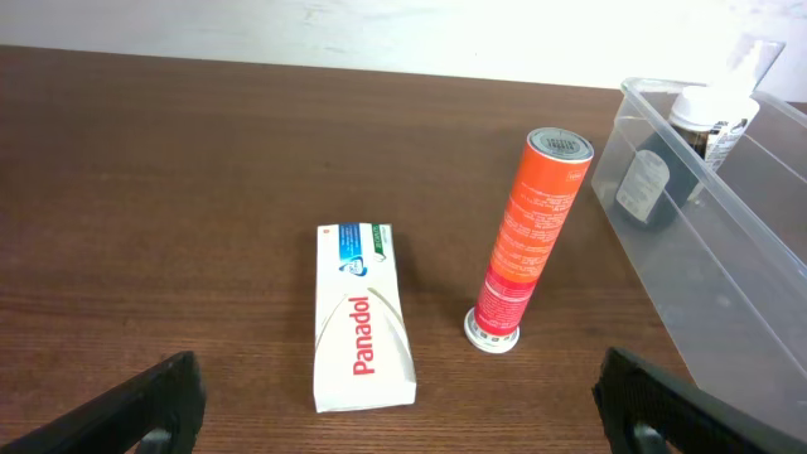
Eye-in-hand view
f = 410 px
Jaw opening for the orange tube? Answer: about 1.1 inches
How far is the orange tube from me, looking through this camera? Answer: about 7.4 inches
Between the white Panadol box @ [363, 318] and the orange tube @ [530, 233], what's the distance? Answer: about 4.0 inches
